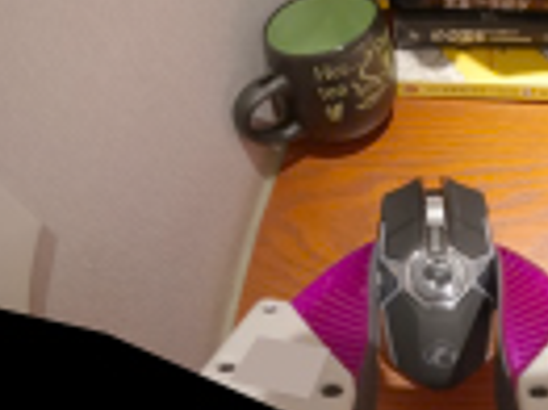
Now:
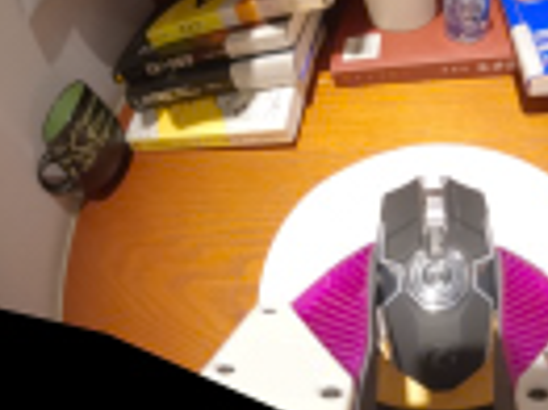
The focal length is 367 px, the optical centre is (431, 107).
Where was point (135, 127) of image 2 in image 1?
[408, 65]
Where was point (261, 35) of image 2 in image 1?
out of view
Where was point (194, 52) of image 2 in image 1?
out of view
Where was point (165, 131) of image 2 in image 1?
[474, 75]
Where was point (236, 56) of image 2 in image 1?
out of view
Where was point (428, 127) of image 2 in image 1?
out of view
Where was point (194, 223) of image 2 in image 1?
out of view
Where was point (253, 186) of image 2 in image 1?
out of view
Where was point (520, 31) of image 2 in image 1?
out of view
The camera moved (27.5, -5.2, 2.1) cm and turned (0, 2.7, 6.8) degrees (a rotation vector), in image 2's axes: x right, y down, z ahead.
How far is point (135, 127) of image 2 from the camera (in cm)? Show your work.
In image 1: (408, 65)
Lens distortion: too large to triangulate
Depth: about 28.9 cm
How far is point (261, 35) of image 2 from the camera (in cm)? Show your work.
In image 1: out of view, so can't triangulate
Depth: about 27.3 cm
